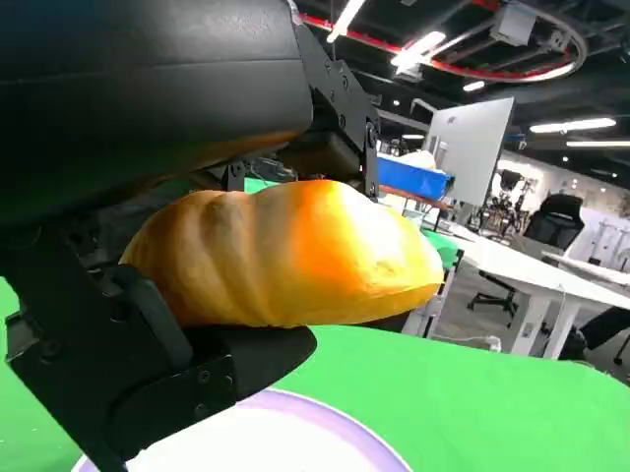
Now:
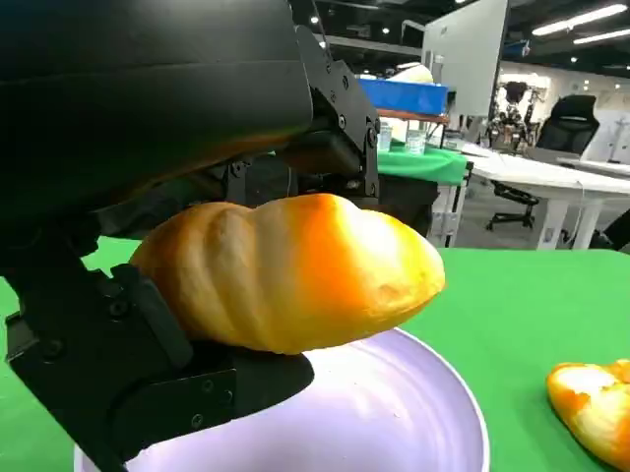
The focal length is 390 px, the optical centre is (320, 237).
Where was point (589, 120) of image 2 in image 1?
[574, 219]
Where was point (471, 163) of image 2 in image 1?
[461, 251]
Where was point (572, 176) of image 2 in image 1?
[555, 277]
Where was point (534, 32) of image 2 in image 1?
[531, 129]
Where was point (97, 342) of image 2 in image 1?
on the gripper
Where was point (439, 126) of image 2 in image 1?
[436, 208]
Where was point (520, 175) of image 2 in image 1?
[505, 269]
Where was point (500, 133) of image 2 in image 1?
[491, 215]
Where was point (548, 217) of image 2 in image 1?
[529, 313]
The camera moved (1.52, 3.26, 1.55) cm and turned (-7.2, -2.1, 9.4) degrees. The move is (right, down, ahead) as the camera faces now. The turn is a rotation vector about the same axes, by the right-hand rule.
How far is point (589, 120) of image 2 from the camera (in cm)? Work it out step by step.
In image 1: (574, 219)
Lens distortion: small
Without the rotation = (574, 219) rotated by (7.2, 2.1, -9.4) degrees = (590, 124)
Parallax in y = 124 − 120 = 4 px, too small to triangulate
Depth ≈ 284.6 cm
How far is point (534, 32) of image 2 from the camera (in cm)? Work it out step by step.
In image 1: (531, 129)
Lens distortion: small
Without the rotation = (531, 129) rotated by (7.2, 2.1, -9.4) degrees = (535, 34)
Parallax in y = 34 − 32 = 2 px, too small to triangulate
Depth ≈ 486.5 cm
